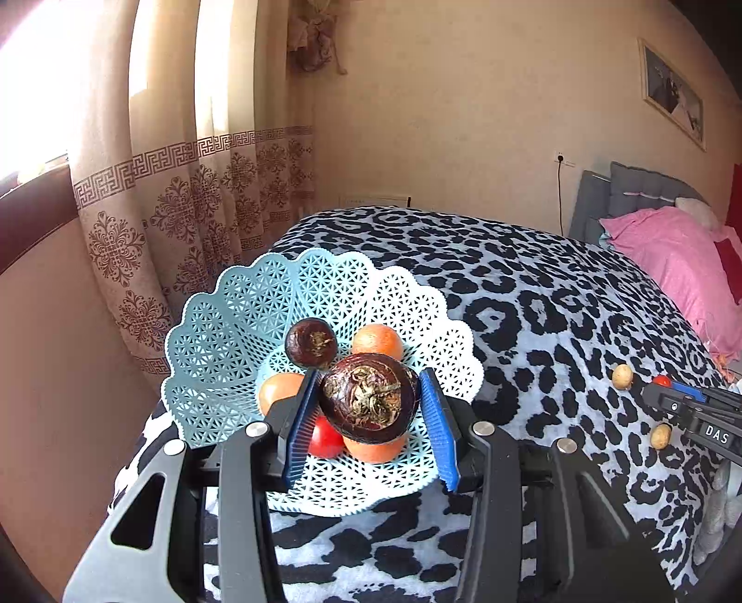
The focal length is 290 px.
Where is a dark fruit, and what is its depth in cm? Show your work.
Location: (310, 340)
Edges: (284, 343), (337, 343)
Size in the image = 337 - 284 = 53 px
Physical size ≈ 4.1 cm
Distance from the camera = focal length * physical size / size in the image = 290 * 4.1 / 53 = 22.4 cm
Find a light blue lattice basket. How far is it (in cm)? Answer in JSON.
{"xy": [225, 346], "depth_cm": 20.7}
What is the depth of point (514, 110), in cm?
120.3
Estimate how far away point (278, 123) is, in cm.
102.4
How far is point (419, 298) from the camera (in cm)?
24.4
